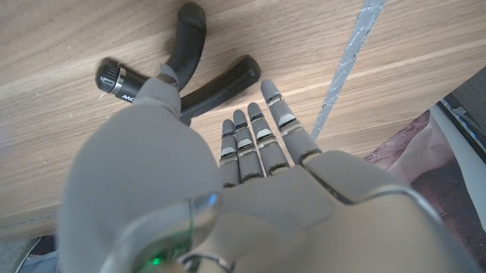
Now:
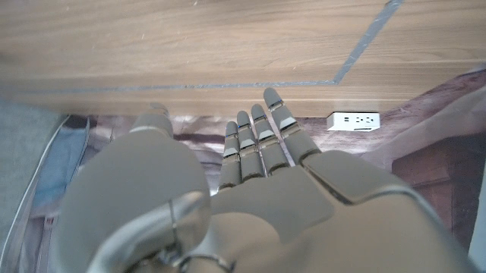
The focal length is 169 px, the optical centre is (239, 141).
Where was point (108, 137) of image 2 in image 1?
hidden
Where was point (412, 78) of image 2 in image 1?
[369, 137]
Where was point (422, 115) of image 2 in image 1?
[392, 156]
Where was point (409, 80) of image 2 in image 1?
[367, 139]
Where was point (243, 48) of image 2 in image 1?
[217, 152]
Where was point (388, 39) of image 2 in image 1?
[335, 121]
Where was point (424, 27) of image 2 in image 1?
[358, 111]
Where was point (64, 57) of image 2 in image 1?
[38, 195]
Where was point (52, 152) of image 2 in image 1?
out of view
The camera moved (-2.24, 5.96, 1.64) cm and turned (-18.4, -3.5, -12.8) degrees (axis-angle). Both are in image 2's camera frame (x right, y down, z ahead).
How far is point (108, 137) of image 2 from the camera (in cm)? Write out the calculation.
In image 1: hidden, so can't triangulate
Depth by eye ≈ 83.8 cm
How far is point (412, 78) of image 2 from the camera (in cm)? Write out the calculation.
In image 1: (369, 137)
Lens distortion: small, but non-square pixels can throw off triangulation
Depth by eye ≈ 35.0 cm
